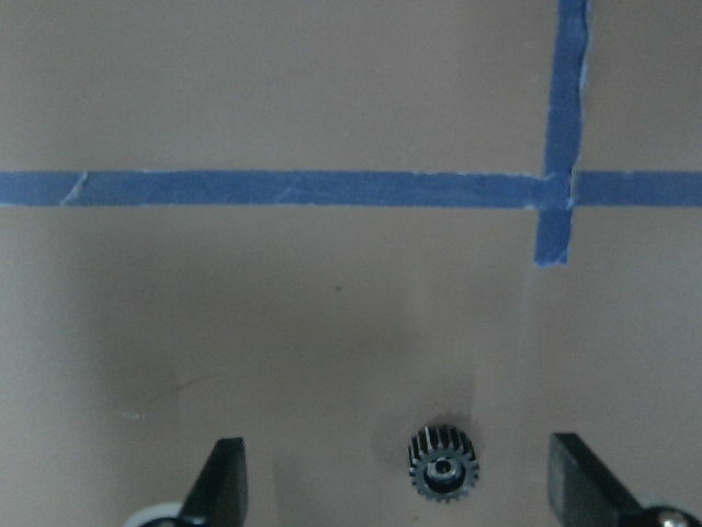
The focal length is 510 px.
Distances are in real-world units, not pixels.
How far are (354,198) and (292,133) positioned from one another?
25 mm

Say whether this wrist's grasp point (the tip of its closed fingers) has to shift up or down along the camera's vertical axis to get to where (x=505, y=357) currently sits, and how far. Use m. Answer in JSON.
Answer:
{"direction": "up", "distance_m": 0.029}

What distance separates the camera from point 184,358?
6.32 inches

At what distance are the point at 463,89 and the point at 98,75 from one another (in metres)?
0.10

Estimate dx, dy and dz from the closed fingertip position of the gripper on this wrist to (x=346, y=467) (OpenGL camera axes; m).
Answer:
(-0.015, -0.009, -0.008)

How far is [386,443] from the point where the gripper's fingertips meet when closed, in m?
0.006

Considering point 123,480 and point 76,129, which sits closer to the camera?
point 76,129

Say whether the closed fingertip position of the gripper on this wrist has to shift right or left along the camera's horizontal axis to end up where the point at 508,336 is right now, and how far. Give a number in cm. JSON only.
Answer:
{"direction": "right", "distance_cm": 3.5}

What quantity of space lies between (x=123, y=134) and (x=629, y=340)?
16.2cm

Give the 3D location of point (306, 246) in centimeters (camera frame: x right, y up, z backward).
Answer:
(-1.4, 0.6, -15.1)

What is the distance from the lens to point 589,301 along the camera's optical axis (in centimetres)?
15.3

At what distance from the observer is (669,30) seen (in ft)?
0.44

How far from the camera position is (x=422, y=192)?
0.15m

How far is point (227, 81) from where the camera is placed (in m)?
0.14

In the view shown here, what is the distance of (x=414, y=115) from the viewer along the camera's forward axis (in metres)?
0.14

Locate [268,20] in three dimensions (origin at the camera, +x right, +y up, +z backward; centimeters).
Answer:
(-2.3, 6.6, -13.7)

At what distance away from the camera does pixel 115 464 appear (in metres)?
0.17

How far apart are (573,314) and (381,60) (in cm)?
9.3

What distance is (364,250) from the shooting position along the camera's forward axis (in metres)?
0.15

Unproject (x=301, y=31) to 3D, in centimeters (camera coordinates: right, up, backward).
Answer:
(-1.4, 6.3, -13.7)

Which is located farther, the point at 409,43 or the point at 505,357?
the point at 505,357

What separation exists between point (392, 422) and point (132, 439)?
86 millimetres

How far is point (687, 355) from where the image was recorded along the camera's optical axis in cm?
15.7

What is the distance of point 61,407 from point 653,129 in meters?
0.20
